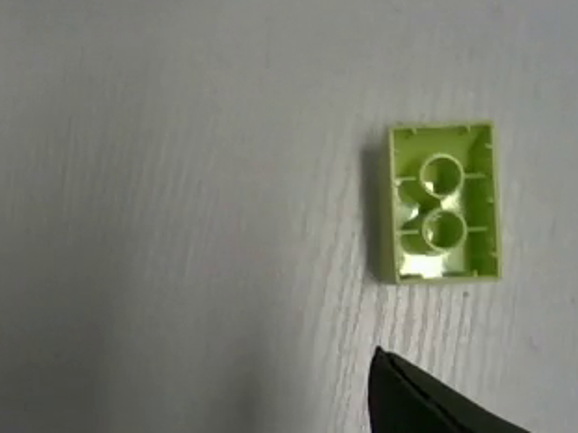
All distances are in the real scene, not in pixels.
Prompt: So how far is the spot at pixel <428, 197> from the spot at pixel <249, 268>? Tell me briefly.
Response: Just about 6.0 cm.

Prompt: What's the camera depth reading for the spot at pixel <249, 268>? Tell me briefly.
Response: I'd say 24.0 cm.

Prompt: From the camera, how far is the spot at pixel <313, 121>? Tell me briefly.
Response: The spot at pixel <313, 121> sits about 24.6 cm away.

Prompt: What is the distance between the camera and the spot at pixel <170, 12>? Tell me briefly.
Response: Maybe 24.7 cm.

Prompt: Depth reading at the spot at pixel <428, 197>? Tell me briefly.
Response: Close to 22.6 cm.

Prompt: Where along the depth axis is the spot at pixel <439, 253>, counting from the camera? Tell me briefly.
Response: The depth is 22.5 cm.

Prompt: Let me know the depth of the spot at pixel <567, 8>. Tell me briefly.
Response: It's 25.5 cm away.

